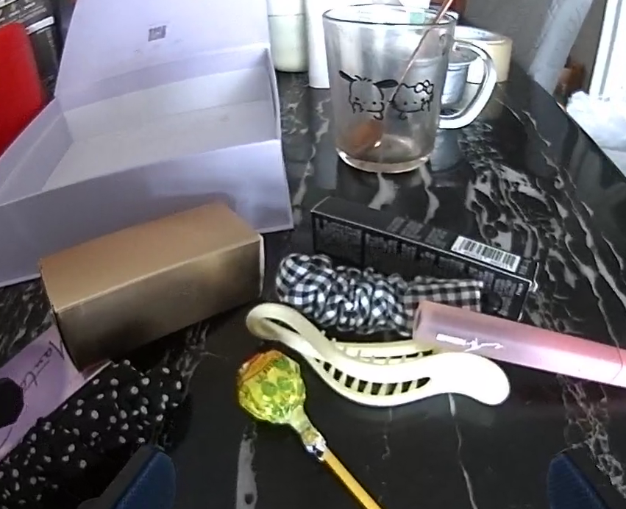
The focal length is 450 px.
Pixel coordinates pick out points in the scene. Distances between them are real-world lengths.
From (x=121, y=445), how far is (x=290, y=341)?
83 millimetres

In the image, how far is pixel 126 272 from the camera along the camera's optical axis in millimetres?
183

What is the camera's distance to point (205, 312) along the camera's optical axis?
0.210 metres

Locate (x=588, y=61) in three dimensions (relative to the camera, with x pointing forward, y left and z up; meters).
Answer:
(1.671, -1.214, 0.941)

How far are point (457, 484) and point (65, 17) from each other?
574mm

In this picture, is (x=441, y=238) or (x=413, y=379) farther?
(x=441, y=238)

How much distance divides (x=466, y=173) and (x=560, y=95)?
202.2cm

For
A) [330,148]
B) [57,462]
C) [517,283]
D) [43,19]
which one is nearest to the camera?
[57,462]

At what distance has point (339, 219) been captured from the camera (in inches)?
9.10

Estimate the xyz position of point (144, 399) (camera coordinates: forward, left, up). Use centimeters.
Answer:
(16.3, 6.7, -5.5)

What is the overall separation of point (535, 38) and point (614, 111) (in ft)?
4.913

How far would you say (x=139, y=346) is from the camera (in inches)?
7.86

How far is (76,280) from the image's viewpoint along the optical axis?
175 millimetres

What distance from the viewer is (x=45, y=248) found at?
250 millimetres

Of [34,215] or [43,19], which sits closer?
[34,215]

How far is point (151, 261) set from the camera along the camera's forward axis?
7.51 inches

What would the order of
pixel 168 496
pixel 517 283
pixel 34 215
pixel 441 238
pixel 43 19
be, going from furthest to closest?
pixel 43 19, pixel 34 215, pixel 441 238, pixel 517 283, pixel 168 496

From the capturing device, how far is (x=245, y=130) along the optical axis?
0.379 metres

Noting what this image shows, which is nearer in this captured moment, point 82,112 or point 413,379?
point 413,379

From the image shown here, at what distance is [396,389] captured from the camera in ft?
0.564

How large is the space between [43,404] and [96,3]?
0.456 m

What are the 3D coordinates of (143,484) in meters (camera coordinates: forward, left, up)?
(0.090, 0.041, -0.051)

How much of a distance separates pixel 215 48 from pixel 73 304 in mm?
319
